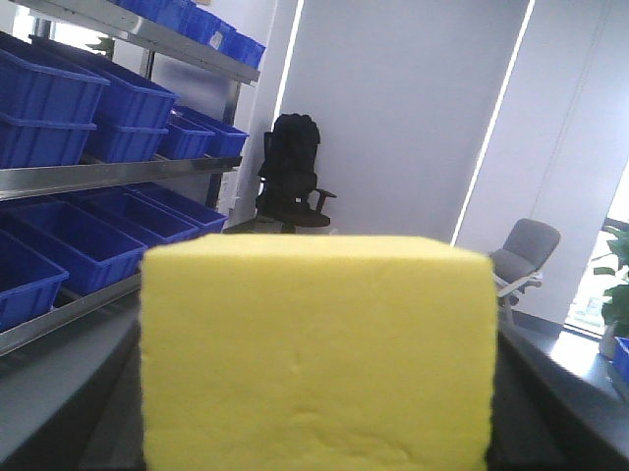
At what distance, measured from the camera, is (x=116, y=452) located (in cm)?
7.8

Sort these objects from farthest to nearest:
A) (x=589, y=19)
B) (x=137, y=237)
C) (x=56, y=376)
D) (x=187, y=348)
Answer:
(x=589, y=19), (x=137, y=237), (x=56, y=376), (x=187, y=348)

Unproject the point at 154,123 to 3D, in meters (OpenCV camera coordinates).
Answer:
(-0.654, -0.392, 1.977)

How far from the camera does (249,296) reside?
2.95 inches

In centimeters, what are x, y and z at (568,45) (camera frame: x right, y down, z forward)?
(177.6, -122.3, 343.4)

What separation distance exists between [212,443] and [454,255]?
0.048 m

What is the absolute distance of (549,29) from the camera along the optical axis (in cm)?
345.0

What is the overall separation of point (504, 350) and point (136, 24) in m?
1.949

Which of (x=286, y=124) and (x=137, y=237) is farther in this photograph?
(x=286, y=124)

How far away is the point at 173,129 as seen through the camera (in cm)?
222.6

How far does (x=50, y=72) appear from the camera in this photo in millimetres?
1353

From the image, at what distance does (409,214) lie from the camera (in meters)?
3.847

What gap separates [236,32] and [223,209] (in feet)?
4.855

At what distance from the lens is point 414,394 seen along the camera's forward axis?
7.7 cm

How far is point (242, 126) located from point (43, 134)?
2.122 m

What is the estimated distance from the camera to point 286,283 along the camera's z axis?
0.246 feet

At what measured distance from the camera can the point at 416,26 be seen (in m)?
3.658

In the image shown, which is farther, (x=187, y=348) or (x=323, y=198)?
(x=323, y=198)

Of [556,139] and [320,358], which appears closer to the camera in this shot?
[320,358]

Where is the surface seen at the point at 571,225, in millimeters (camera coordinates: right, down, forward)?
(1868, 44, 3568)

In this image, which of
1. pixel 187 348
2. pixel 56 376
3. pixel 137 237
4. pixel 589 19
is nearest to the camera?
pixel 187 348

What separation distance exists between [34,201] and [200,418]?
2.423 metres

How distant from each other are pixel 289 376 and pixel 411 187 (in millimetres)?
3828
